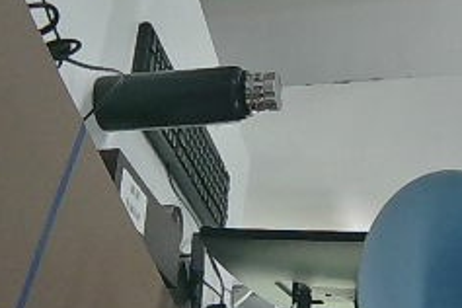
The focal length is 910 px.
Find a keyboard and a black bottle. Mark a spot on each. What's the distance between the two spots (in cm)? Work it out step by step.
Keyboard: pixel (188, 151), depth ~ 140.3 cm
Black bottle: pixel (192, 96), depth ~ 109.0 cm
Offset in the image plane ~ 8.7 cm
Depth offset = 140.3 - 109.0 = 31.3 cm
Distance = sqrt(offset in the image plane**2 + depth offset**2) = sqrt(8.7**2 + 31.3**2) = 32.5 cm
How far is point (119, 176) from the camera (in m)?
1.001
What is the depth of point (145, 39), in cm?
127.5
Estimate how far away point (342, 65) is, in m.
2.502
